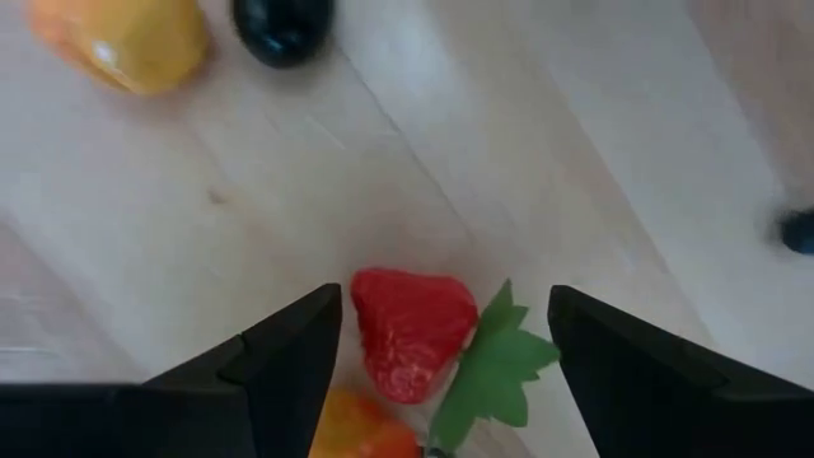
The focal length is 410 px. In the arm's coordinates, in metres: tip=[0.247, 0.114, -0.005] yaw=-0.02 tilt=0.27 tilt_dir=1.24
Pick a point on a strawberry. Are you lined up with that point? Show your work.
Strawberry: pixel (410, 331)
Spot straight below the gripper: (447, 301)
Error right in the image ≈ -0.011 m
Error up in the image ≈ -0.004 m
Image right, in the arm's axes = (cos(yaw), sin(yaw)) = (cos(-0.02), sin(-0.02)) = (1.000, -0.020)
Image up, in the arm's axes = (-sin(yaw), cos(yaw)) = (0.020, 1.000)
Move = error right · image right + error up · image up = -0.011 · (1.000, -0.020) + (-0.004) · (0.020, 1.000) = (-0.011, -0.004) m
Goal = tip + move = (0.247, 0.114) + (-0.011, -0.004) = (0.236, 0.110) m
Distance to move = √((-0.011)² + (-0.004)²) = 0.012 m
Lined up (within 0.02 m)? 0.012 < 0.02, so yes
